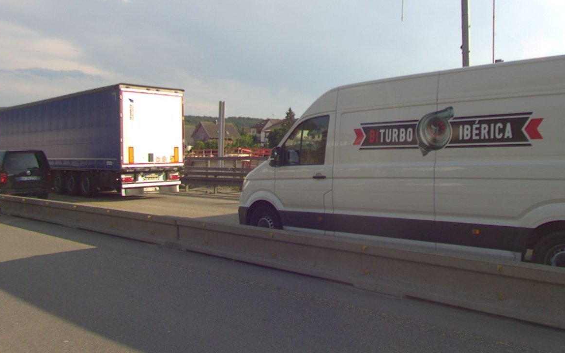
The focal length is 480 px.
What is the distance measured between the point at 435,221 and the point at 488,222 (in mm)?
653

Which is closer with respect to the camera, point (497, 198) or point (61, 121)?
point (497, 198)

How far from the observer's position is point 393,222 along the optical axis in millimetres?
6204

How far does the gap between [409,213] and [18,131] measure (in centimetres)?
2258

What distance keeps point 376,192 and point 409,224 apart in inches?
23.7

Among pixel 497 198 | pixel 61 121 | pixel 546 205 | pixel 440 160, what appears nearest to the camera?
pixel 546 205

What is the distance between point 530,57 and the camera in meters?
5.07

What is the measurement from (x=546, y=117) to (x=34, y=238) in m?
9.02

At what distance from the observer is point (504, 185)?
5189mm

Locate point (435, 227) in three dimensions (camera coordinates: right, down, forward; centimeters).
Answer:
(184, 59, 571)

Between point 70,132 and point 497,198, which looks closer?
point 497,198

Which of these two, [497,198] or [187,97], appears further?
[187,97]

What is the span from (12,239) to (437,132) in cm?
802

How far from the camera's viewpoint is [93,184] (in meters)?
18.5

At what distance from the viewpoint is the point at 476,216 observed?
5438 mm

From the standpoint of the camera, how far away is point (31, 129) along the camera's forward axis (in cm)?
2230

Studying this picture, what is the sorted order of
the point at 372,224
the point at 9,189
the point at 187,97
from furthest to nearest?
the point at 187,97 > the point at 9,189 > the point at 372,224

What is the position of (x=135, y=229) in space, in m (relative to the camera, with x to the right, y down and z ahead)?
(-2.69, 0.94, 9.03)

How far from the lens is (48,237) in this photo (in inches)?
379

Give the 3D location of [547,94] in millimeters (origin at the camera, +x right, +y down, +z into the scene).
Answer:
(2778, -834, 4901)

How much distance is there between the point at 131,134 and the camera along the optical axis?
16577mm

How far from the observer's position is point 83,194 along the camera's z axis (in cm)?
1953

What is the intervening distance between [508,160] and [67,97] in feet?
59.7
